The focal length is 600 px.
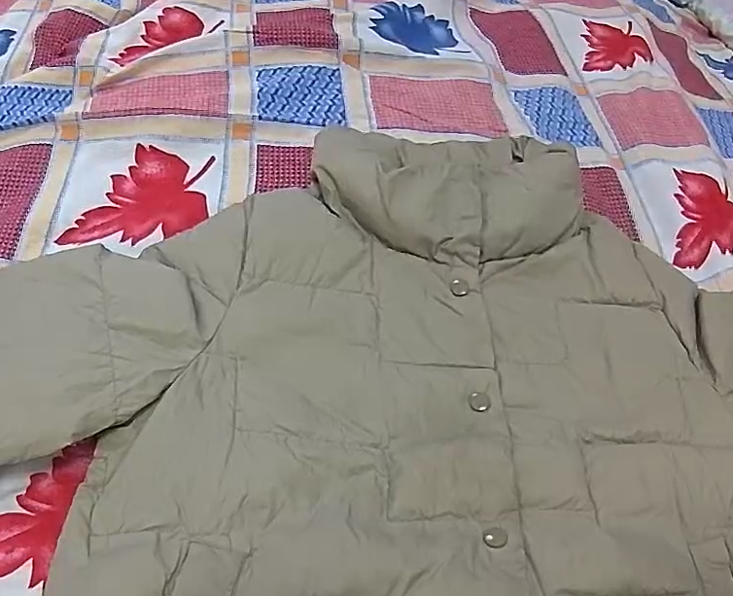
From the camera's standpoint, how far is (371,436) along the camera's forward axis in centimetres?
39.2

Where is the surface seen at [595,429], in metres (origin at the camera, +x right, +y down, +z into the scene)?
(0.172, 0.088, 0.418)

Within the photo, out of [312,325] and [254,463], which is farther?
[312,325]

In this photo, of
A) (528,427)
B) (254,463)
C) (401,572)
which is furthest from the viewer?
(528,427)

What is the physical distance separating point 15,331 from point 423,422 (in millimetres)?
303

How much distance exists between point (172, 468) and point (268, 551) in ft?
0.27

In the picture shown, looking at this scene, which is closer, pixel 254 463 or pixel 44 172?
pixel 254 463

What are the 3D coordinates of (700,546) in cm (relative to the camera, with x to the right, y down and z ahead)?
(25.1, 16.0, 36.2)

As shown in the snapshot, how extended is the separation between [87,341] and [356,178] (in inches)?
9.84

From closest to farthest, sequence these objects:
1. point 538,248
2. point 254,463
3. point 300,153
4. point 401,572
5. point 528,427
point 401,572 < point 254,463 < point 528,427 < point 538,248 < point 300,153

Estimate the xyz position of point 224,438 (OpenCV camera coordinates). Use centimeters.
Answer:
(-9.2, 9.0, 37.2)

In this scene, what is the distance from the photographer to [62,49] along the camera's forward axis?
628 mm

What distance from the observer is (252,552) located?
0.33 meters

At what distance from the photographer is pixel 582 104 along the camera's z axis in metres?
0.69

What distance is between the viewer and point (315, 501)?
0.35 metres

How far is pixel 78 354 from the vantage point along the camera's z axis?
383 millimetres

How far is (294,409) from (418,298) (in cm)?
14.1

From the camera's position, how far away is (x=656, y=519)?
37.1 centimetres

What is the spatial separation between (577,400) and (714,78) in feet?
2.26

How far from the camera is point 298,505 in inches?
13.80

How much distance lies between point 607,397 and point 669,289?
14.3 cm

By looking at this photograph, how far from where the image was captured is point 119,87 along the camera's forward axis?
0.59 m

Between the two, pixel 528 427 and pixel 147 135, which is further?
pixel 147 135
